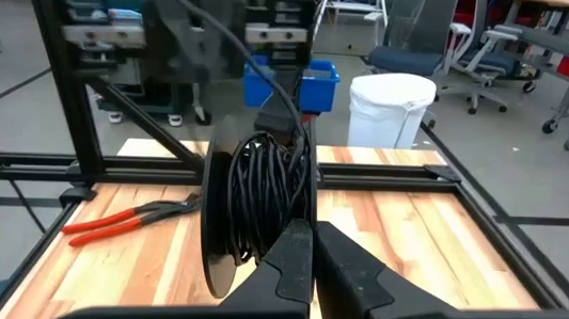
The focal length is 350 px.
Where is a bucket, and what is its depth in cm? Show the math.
Location: (394, 108)
Edge pixels: (349, 108), (425, 111)
Size in the image = sqrt((425 - 349)^2 + (111 - 108)^2) = 76 px
True size ≈ 39.3 cm
Distance from the camera = focal length * true size / size in the image = 350 * 39.3 / 76 = 181.0 cm
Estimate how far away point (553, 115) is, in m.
3.026
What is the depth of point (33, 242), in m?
1.528
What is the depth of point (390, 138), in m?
1.828
